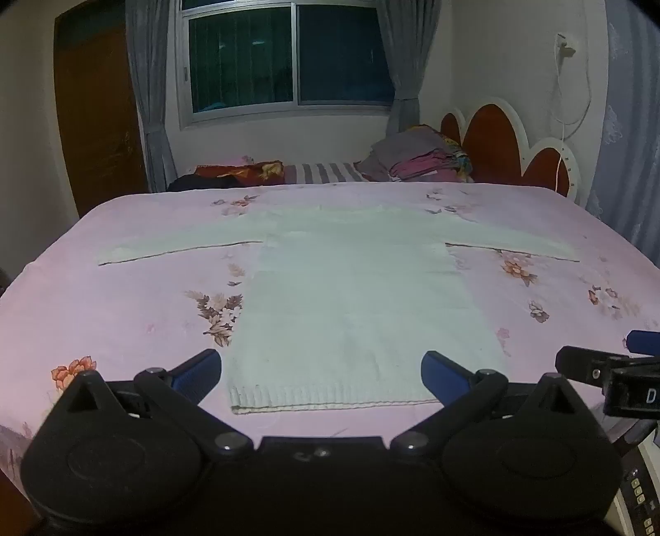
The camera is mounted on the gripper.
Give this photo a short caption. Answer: Pale sweater laid flat on a bed
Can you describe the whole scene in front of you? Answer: A pale green knit sweater is spread out flat on a bed with a pink floral cover. Behind it are folded fabrics, a brown and white headboard, and a window with grey curtains. A brown door stands to the left, and my dark gripper fingers are in the foreground.
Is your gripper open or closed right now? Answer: It is open.
How far away does the small white knit sweater at column 354, row 297 sit from the point where this was shot (centimetres)? Digits only. Answer: 48.1
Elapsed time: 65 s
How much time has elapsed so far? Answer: 65 seconds have elapsed.
